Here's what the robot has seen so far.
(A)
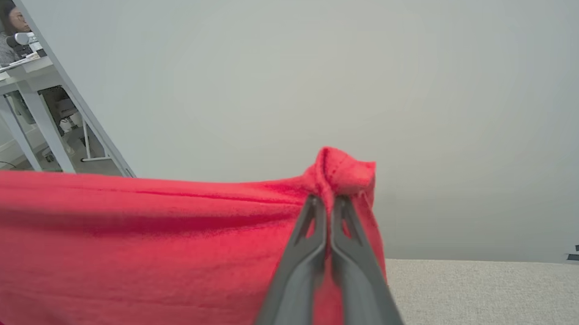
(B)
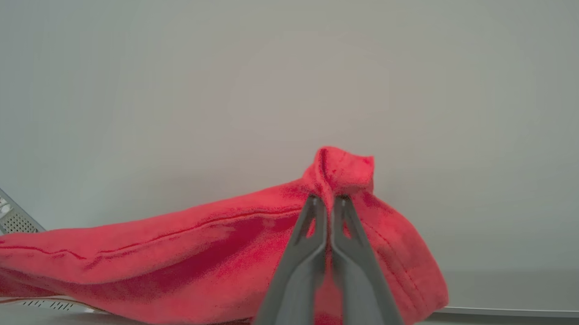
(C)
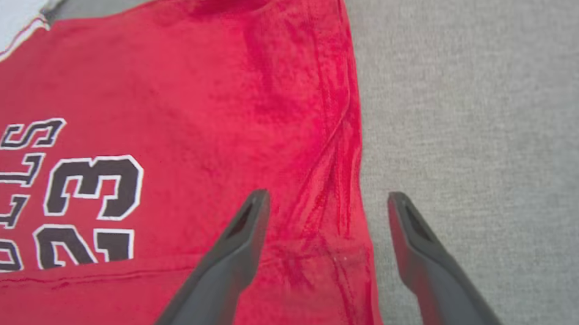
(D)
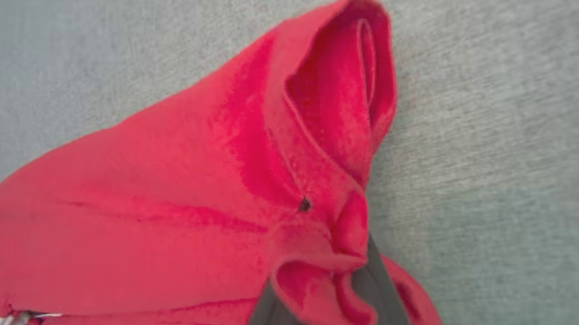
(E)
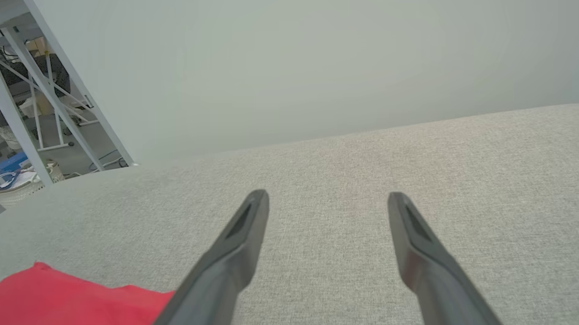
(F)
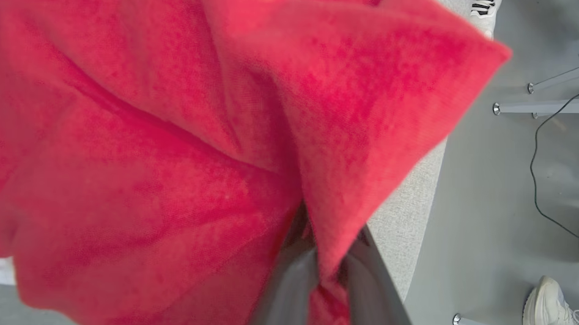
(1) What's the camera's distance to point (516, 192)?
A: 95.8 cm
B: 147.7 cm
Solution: A
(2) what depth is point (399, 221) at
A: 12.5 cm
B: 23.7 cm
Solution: B
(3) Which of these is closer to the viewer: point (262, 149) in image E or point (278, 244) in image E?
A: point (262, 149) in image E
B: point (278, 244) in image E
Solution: B
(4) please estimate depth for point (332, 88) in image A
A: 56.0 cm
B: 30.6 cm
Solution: A
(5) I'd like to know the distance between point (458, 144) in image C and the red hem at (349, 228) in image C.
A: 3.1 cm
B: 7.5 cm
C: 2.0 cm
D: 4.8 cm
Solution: B
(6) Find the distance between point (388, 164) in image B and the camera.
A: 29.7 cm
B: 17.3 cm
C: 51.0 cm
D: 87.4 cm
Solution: A
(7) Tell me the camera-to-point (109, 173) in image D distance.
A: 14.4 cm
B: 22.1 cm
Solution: A
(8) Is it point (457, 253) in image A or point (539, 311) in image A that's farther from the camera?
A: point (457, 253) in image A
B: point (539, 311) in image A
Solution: A
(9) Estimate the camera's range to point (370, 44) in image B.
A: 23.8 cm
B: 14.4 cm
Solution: A
